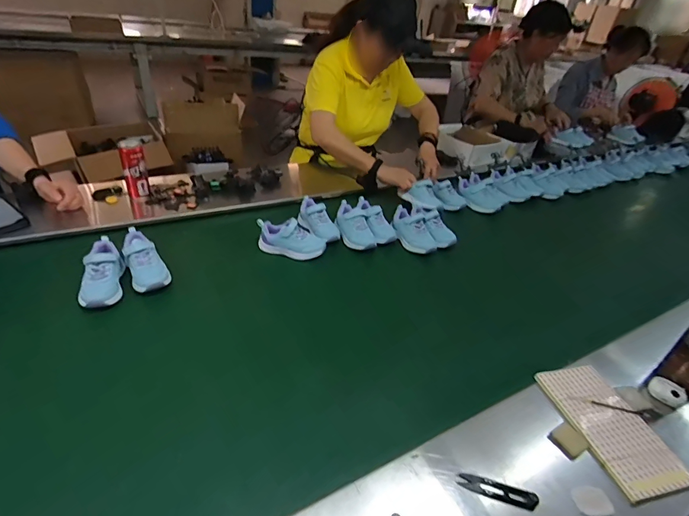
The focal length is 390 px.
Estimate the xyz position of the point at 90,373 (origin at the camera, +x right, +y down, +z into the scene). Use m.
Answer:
(-0.416, 0.188, 0.630)

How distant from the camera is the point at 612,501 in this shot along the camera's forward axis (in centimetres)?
54.5

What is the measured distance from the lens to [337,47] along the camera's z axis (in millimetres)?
1219

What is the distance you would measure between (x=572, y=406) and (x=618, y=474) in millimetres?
110

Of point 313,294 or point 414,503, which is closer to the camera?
point 414,503

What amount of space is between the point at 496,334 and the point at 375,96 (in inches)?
52.41

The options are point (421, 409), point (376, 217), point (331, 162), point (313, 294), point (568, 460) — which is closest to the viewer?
point (568, 460)

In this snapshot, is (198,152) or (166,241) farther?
(198,152)

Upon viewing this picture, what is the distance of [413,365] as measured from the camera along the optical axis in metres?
0.755

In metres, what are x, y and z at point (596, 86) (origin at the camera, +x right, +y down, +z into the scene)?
(1.468, -1.007, 2.316)

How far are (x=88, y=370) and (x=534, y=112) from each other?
234.4 cm

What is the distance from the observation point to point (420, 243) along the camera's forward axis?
105.9 cm

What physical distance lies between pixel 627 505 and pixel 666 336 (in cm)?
79.9

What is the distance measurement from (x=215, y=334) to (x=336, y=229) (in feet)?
1.412

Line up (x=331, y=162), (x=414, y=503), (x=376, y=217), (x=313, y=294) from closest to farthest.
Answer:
(x=414, y=503)
(x=313, y=294)
(x=376, y=217)
(x=331, y=162)

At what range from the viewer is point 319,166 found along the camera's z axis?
147.5cm

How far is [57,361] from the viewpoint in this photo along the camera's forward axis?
636mm

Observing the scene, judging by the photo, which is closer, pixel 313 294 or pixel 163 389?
pixel 163 389

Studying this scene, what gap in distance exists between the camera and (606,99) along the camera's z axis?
2.318m

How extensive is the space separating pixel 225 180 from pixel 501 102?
158.3 centimetres

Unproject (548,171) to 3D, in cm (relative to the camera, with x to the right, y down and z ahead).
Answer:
(79.6, -33.7, 154.4)

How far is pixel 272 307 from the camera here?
82.7 centimetres

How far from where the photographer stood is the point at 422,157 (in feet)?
4.379
